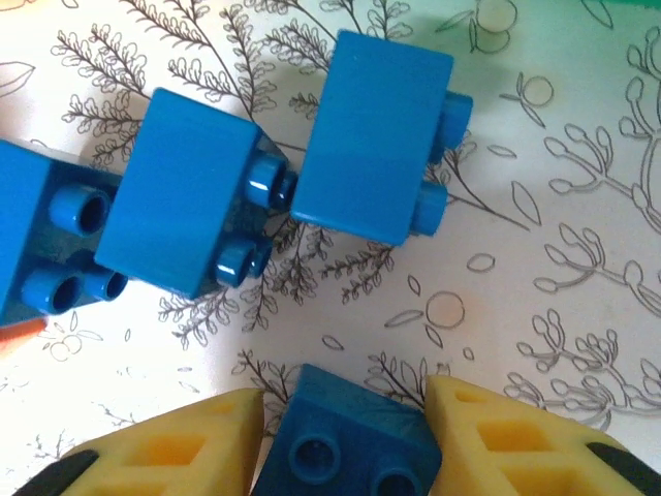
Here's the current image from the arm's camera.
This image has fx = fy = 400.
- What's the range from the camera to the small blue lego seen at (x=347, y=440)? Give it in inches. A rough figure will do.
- 3 inches
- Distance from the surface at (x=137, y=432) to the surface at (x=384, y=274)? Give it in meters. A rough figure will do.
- 0.06 meters
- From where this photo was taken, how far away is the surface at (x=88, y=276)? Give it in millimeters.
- 84 millimeters
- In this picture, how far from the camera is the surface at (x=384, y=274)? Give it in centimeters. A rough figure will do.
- 10 centimeters
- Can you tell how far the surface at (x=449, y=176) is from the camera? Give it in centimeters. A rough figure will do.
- 9 centimeters
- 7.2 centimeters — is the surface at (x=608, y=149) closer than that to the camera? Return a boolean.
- false
